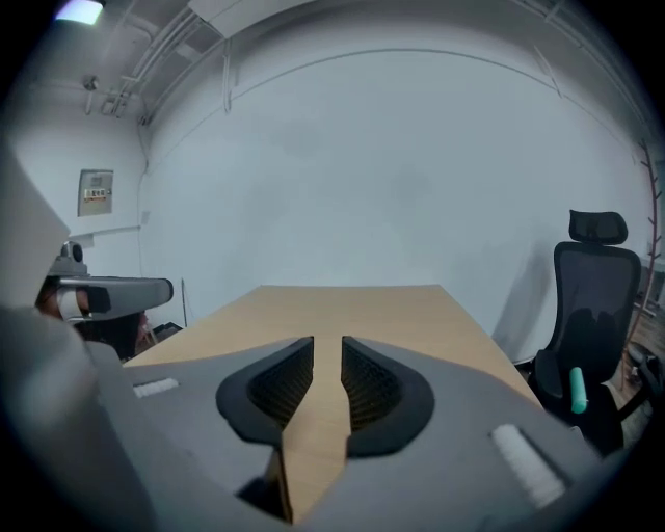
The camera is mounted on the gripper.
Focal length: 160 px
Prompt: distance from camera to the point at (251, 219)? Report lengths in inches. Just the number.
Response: 32.9

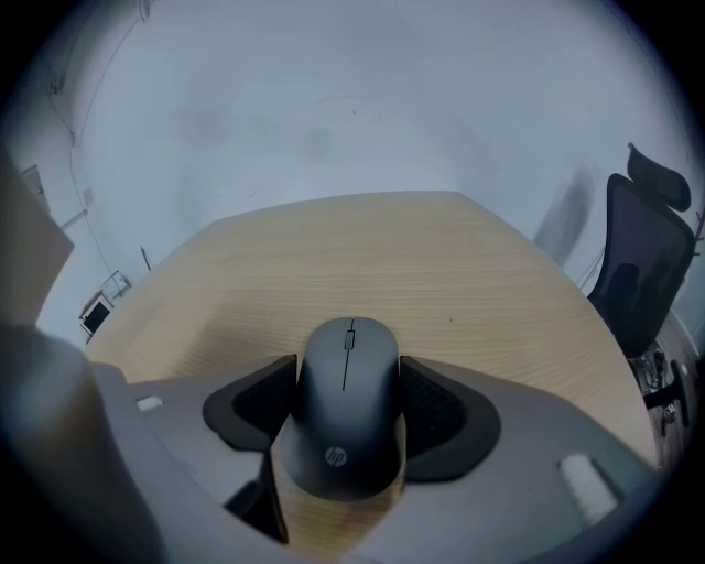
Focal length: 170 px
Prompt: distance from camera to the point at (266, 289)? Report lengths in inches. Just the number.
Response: 8.7

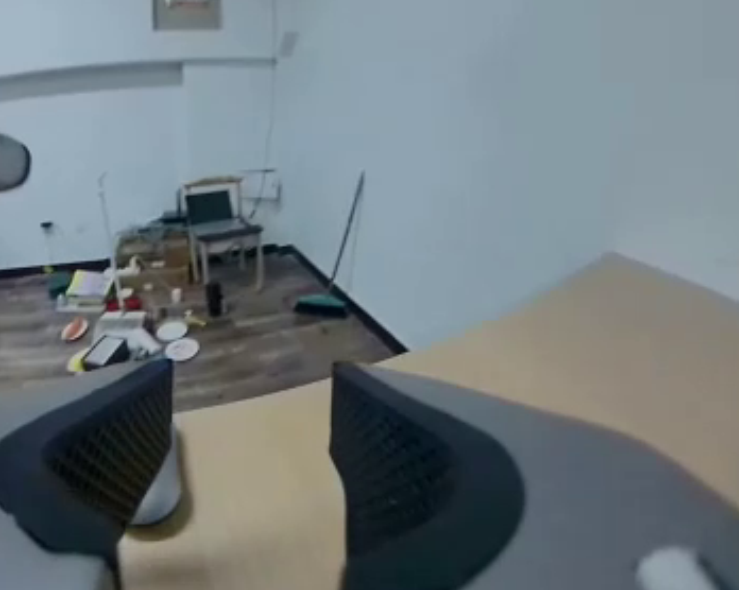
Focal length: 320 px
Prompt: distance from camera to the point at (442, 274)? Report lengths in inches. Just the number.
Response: 48.1

